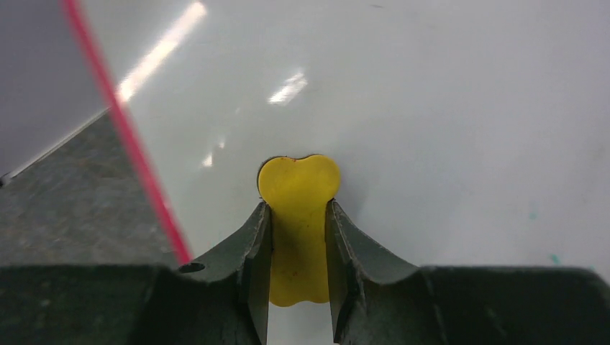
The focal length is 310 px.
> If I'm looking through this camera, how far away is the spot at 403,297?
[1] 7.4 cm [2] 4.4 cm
2
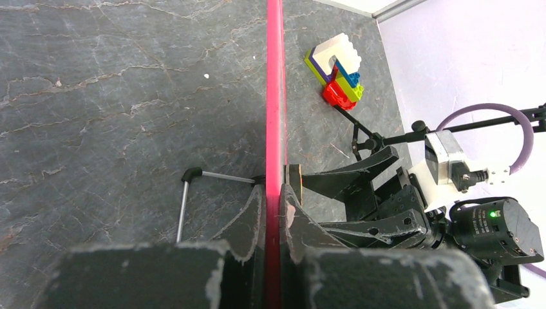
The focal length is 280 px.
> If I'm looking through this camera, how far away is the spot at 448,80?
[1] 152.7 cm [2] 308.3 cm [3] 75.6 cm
3
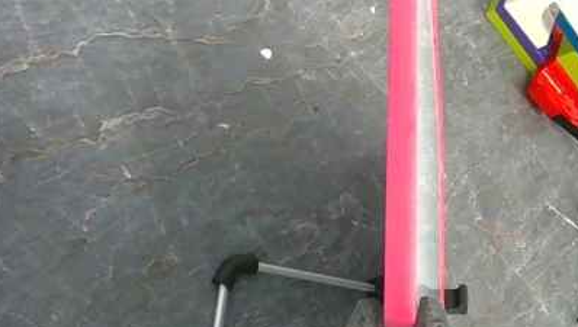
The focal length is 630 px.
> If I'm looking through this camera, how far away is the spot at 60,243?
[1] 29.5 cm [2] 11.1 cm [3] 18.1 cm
1
